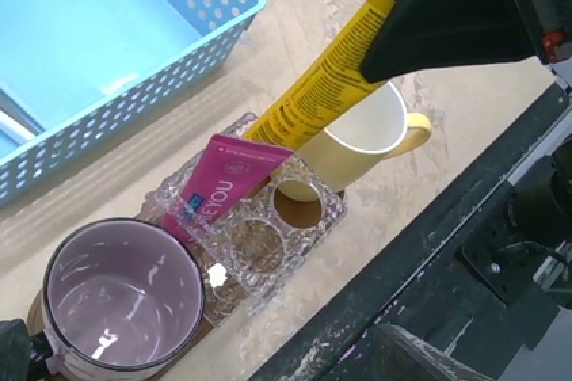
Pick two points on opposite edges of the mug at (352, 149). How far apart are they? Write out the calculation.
True size ≈ 8.2 cm
Edge pixels: (318, 175), (407, 111)
Size in the image = √((407 − 318)² + (175 − 111)²) = 110 px
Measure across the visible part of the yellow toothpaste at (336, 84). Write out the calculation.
True size ≈ 3.1 cm
Edge pixels: (313, 63), (356, 102)
Size in the image = √((356 − 313)² + (102 − 63)²) = 58 px
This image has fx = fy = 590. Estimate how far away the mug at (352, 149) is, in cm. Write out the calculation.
Distance from the camera = focal length × true size / size in the image = 590 × 8.2 / 110 = 44.0 cm
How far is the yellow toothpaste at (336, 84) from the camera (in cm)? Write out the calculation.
Distance from the camera = focal length × true size / size in the image = 590 × 3.1 / 58 = 31.5 cm
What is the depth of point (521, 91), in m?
0.692
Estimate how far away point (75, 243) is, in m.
0.327
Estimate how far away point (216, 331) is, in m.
0.452
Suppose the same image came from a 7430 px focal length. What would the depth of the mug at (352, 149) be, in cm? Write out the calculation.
Distance from the camera = focal length × true size / size in the image = 7430 × 8.2 / 110 = 553.9 cm
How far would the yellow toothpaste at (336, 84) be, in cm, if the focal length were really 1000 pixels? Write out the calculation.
Distance from the camera = focal length × true size / size in the image = 1000 × 3.1 / 58 = 53.4 cm
